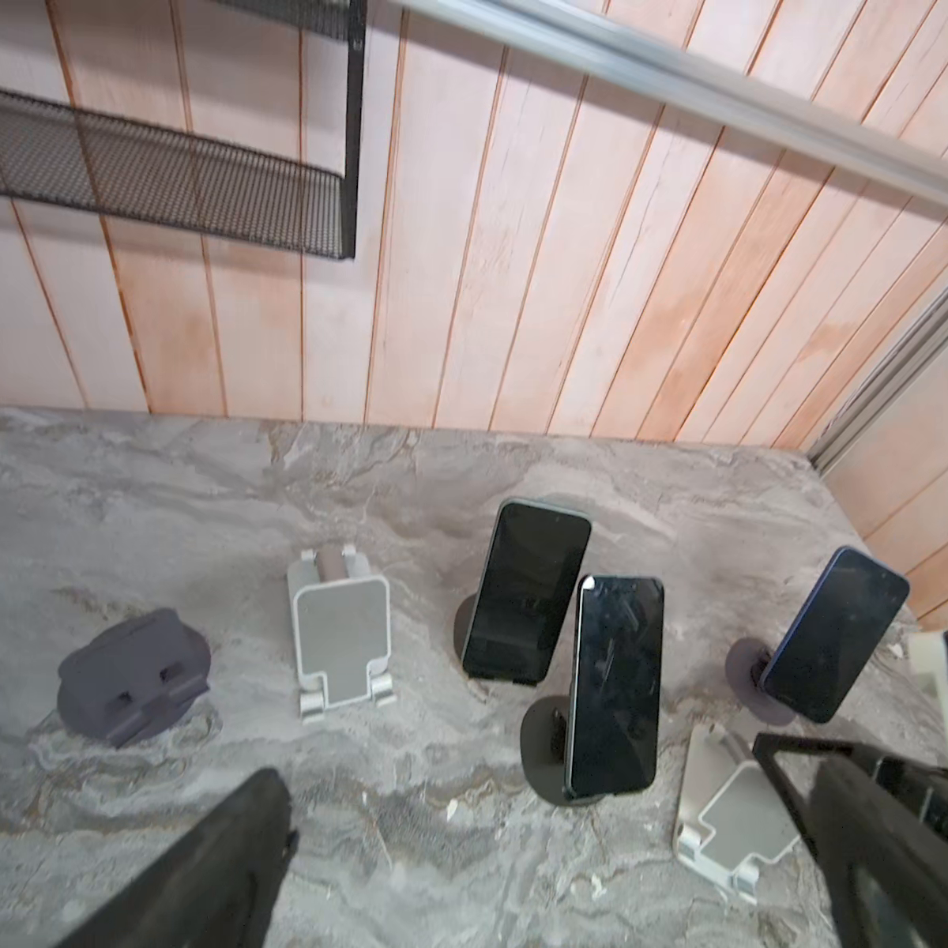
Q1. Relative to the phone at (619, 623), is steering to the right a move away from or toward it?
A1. toward

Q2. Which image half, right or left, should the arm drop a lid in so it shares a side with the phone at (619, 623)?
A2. right

